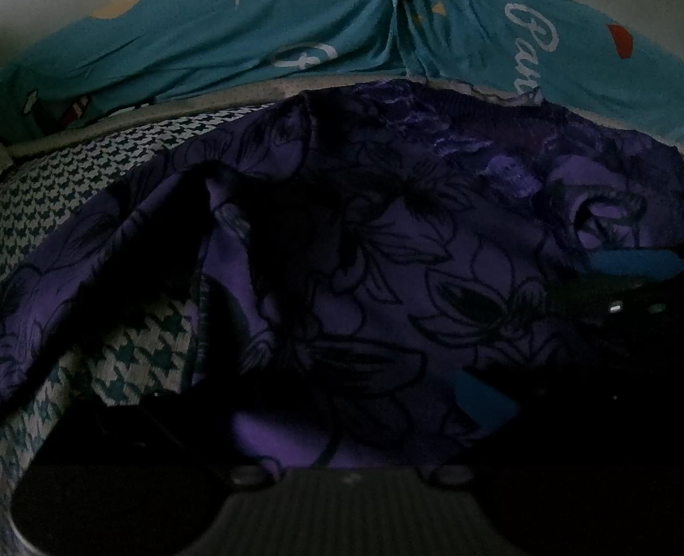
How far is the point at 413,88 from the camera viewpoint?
0.298 m

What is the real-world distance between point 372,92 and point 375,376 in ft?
0.846

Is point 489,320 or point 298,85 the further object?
point 298,85

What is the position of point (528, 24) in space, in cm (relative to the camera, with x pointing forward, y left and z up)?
(30.0, -22.3, 31.4)

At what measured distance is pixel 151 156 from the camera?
272 millimetres

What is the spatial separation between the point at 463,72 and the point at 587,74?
0.623 feet

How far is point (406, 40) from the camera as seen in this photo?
1.058 feet

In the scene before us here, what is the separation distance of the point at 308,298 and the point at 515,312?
4.22 inches

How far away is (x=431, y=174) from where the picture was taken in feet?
0.768

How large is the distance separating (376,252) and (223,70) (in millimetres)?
310

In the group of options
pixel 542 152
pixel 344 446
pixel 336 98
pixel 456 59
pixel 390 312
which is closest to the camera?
pixel 344 446

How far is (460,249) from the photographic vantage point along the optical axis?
0.191 m

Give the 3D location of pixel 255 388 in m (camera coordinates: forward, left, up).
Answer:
(0.143, 0.037, -0.047)

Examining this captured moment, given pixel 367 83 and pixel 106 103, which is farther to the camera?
pixel 106 103

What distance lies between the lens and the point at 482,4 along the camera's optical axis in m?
0.293

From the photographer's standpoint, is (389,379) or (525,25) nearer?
(389,379)

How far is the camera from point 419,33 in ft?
1.033

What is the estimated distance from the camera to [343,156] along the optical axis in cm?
24.5

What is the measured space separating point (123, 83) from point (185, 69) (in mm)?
90

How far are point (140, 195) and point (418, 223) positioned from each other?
0.656 ft

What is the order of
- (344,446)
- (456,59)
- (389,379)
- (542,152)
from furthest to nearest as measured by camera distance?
(456,59) → (542,152) → (389,379) → (344,446)

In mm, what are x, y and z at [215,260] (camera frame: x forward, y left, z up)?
(174, 65, 9)

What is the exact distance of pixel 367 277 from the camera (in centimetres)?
18.3
